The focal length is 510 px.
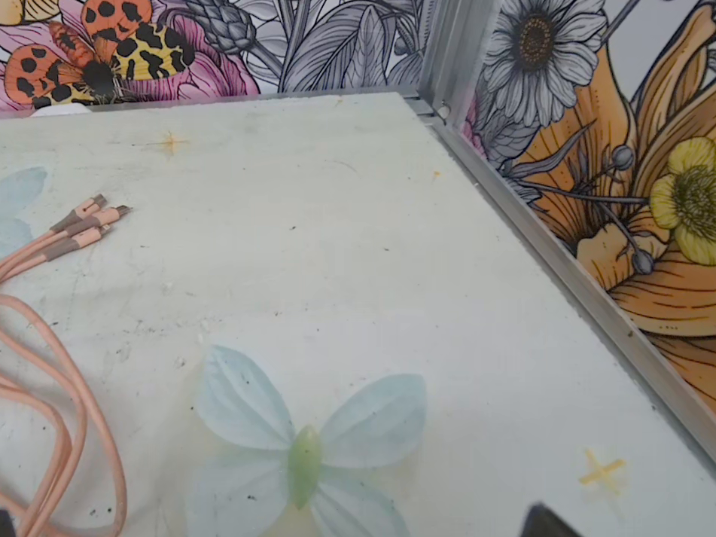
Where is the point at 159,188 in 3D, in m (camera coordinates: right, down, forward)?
(-0.131, -0.048, 0.312)

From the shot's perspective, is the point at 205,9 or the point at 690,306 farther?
the point at 205,9

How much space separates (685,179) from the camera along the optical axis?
0.327m

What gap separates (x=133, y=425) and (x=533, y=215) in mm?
347

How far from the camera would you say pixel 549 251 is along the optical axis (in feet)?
1.352

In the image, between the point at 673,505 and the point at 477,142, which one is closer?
the point at 673,505

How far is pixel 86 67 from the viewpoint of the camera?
0.380 meters

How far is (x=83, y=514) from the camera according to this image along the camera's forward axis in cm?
17.8

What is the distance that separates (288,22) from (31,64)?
215 millimetres

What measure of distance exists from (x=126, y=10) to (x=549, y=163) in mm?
349

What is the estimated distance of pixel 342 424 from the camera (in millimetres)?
225

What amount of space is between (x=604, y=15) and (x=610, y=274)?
160 millimetres

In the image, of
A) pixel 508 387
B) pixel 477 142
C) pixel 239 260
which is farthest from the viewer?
pixel 477 142

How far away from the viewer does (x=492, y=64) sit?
0.462 meters

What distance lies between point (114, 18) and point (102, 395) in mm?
295

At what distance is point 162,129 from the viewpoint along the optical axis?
357mm

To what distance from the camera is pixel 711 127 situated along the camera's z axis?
1.022 ft

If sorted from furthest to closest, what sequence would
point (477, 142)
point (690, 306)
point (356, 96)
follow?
point (477, 142) → point (356, 96) → point (690, 306)

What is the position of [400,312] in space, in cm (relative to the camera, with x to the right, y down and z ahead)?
(2.0, 2.2, 27.7)

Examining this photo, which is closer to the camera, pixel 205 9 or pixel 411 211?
pixel 411 211

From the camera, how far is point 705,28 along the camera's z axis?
0.305 meters

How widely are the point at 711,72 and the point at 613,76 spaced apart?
61 mm

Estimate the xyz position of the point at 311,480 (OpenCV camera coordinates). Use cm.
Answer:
(-2.0, 7.9, 20.6)
